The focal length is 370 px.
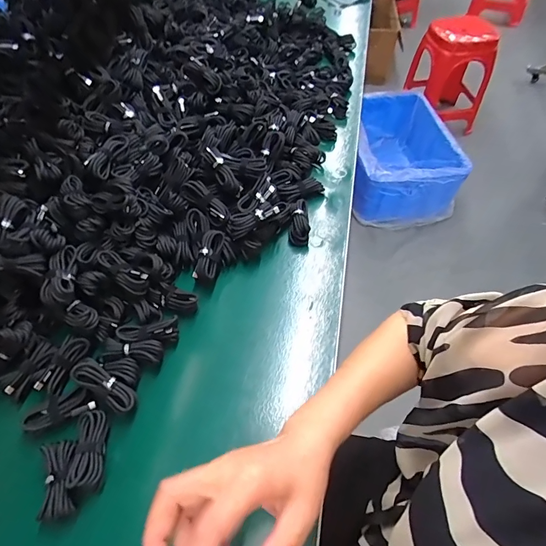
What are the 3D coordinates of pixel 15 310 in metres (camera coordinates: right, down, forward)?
(-0.321, 0.047, 0.444)

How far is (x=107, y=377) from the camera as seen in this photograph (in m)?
0.403

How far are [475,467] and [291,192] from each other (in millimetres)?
455

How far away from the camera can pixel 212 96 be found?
0.679 metres

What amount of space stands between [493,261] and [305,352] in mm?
1620

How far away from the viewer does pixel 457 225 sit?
1.673 metres

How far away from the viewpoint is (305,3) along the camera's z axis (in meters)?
1.104

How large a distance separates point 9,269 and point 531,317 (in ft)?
1.740

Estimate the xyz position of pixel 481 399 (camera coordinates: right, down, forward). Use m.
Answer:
(0.164, 0.101, 0.291)

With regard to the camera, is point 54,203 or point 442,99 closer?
point 54,203

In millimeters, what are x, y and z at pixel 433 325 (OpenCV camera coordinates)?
(154, 51, 356)

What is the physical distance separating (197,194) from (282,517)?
42.8 centimetres

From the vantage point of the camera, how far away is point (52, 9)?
64.9 cm

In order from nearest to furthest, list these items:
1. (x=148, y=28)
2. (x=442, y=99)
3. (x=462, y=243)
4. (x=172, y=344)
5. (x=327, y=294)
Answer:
(x=172, y=344) < (x=327, y=294) < (x=148, y=28) < (x=462, y=243) < (x=442, y=99)

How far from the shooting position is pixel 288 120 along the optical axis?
0.678m

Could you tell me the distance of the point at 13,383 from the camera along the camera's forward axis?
415 mm

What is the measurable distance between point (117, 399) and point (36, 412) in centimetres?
9.7

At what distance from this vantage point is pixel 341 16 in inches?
44.93

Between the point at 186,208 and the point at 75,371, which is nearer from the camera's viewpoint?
the point at 75,371

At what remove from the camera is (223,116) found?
67.0 cm

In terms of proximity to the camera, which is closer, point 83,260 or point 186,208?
point 83,260

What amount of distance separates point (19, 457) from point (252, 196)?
45.6 cm

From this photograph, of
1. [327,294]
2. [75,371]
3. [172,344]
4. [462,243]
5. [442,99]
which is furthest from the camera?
[442,99]
